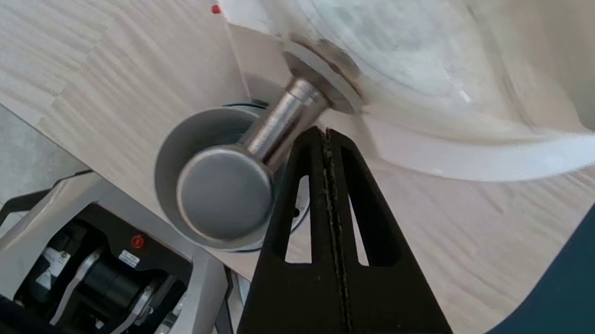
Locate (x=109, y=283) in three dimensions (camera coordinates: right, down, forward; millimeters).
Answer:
(-445, 275, 933)

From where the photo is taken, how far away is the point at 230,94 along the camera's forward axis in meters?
0.362

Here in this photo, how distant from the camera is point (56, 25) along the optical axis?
0.347 m

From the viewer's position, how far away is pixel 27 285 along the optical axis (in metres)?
0.907

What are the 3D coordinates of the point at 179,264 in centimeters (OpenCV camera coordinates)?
(-26.8, 21.8, 89.7)

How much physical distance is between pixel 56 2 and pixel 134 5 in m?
0.070

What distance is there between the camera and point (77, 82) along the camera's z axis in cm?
35.1

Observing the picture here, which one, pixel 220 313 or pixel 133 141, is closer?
pixel 133 141

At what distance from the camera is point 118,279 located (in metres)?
0.932

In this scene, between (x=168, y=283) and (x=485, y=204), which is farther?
(x=168, y=283)

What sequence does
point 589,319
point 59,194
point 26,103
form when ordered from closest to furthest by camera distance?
point 26,103 < point 589,319 < point 59,194

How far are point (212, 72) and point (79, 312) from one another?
835 mm

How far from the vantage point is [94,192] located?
0.882 meters

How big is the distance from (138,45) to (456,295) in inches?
14.70

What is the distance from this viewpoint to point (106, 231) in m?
0.891

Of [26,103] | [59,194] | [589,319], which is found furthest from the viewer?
[59,194]

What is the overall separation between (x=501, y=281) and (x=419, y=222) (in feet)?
0.322

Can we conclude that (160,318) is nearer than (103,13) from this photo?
No

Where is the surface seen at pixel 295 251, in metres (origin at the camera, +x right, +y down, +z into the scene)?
(-0.004, 0.078, 0.373)

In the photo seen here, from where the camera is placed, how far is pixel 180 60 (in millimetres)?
356

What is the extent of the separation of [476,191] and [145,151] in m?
0.308

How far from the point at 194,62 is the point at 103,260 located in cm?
74.7

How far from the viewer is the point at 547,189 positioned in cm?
38.6
